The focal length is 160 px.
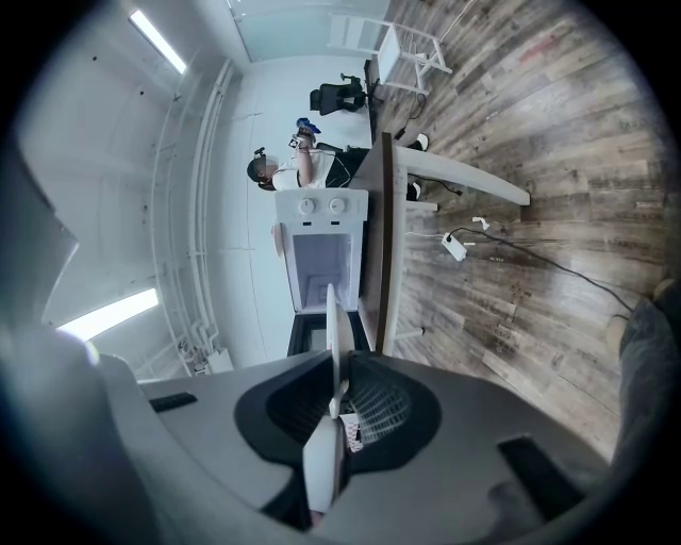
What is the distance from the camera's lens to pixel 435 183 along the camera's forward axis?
1.06 metres

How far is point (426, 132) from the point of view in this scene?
101.3cm

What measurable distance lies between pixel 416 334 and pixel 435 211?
1101mm

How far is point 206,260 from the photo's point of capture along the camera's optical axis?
205.3 cm

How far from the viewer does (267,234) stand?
91.86 inches

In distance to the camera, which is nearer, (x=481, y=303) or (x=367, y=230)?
(x=367, y=230)

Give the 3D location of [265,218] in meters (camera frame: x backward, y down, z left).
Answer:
(-2.289, -0.778, 1.182)

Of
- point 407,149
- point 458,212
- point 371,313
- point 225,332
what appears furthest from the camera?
point 225,332

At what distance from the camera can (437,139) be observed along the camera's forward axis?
0.92m

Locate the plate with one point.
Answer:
(335, 351)

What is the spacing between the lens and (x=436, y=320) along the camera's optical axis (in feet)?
3.86

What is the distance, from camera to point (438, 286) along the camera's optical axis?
1.16 m

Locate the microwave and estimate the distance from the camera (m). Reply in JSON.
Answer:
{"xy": [320, 256], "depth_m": 0.757}

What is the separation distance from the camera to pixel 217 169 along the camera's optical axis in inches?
79.93

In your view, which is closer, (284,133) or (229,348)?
(284,133)

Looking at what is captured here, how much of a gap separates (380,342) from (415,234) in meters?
1.28

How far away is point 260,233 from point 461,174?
255.4 centimetres

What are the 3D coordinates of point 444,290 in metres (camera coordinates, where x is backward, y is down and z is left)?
(-1.095, 0.160, -0.776)

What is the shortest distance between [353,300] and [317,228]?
28.4cm
